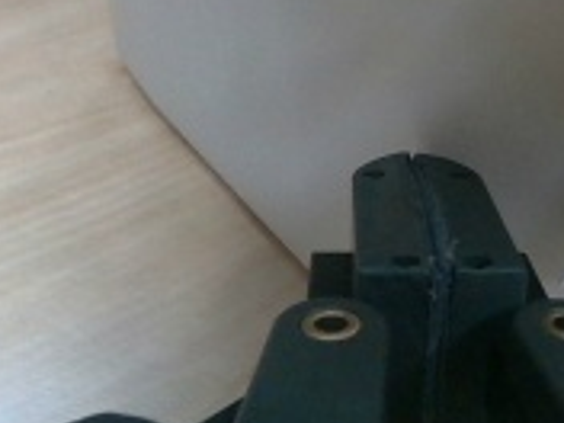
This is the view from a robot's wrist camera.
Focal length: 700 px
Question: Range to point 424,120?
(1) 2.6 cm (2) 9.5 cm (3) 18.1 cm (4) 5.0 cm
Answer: (2)

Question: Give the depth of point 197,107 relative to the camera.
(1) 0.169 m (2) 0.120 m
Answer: (1)

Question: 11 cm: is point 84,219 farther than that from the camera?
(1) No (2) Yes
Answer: (2)

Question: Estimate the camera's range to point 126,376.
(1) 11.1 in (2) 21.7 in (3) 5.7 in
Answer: (3)

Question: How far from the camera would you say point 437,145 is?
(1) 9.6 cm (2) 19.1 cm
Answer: (1)

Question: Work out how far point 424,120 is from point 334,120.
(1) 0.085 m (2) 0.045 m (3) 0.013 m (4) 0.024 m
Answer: (4)

